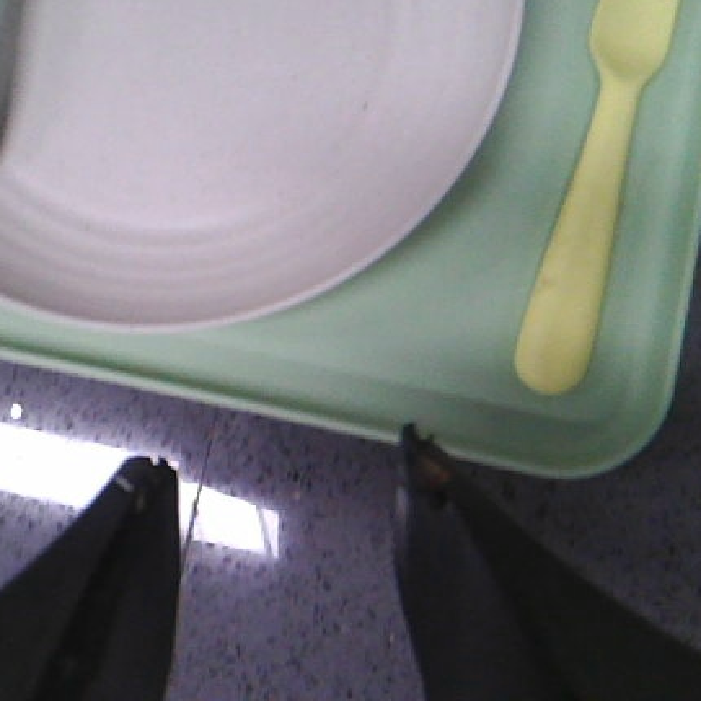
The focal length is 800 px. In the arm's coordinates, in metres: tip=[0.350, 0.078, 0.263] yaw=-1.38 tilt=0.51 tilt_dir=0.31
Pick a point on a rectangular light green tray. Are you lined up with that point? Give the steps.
Rectangular light green tray: pixel (410, 343)
Where the gripper would land: (317, 454)
Error right in the image ≈ 0.031 m
Error up in the image ≈ 0.035 m
Image right, in the arm's axes = (cos(yaw), sin(yaw)) = (cos(-1.38), sin(-1.38)) = (0.190, -0.982)
Image up, in the arm's axes = (-sin(yaw), cos(yaw)) = (0.982, 0.190)
Move = error right * image right + error up * image up = 0.031 * (0.190, -0.982) + 0.035 * (0.982, 0.190) = (0.040, -0.024) m
Target = tip + move = (0.350, 0.078) + (0.040, -0.024) = (0.390, 0.054) m
Length of the move = sqrt(0.040^2 + (-0.024)^2) = 0.047 m
Lined up (within 0.02 m)? 0.047 >= 0.02, so no
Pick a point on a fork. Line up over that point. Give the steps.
Fork: pixel (634, 20)
Where the gripper would land: (317, 454)
Error right in the image ≈ 0.107 m
Error up in the image ≈ 0.137 m
Image right, in the arm's axes = (cos(yaw), sin(yaw)) = (cos(-1.38), sin(-1.38)) = (0.190, -0.982)
Image up, in the arm's axes = (-sin(yaw), cos(yaw)) = (0.982, 0.190)
Move = error right * image right + error up * image up = 0.107 * (0.190, -0.982) + 0.137 * (0.982, 0.190) = (0.155, -0.079) m
Target = tip + move = (0.350, 0.078) + (0.155, -0.079) = (0.505, -0.001) m
Length of the move = sqrt(0.155^2 + (-0.079)^2) = 0.174 m
Lined up before the move (within 0.02 m)? 0.174 >= 0.02, so no
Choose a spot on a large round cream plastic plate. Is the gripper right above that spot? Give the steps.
Large round cream plastic plate: pixel (250, 96)
Where the gripper would land: (317, 454)
Error right in the image ≈ -0.019 m
Error up in the image ≈ 0.119 m
Image right, in the arm's axes = (cos(yaw), sin(yaw)) = (cos(-1.38), sin(-1.38)) = (0.190, -0.982)
Image up, in the arm's axes = (-sin(yaw), cos(yaw)) = (0.982, 0.190)
Move = error right * image right + error up * image up = -0.019 * (0.190, -0.982) + 0.119 * (0.982, 0.190) = (0.113, 0.041) m
Target = tip + move = (0.350, 0.078) + (0.113, 0.041) = (0.463, 0.119) m
Length of the move = sqrt(0.113^2 + 0.041^2) = 0.120 m
Lined up (within 0.02 m)? 0.120 >= 0.02, so no
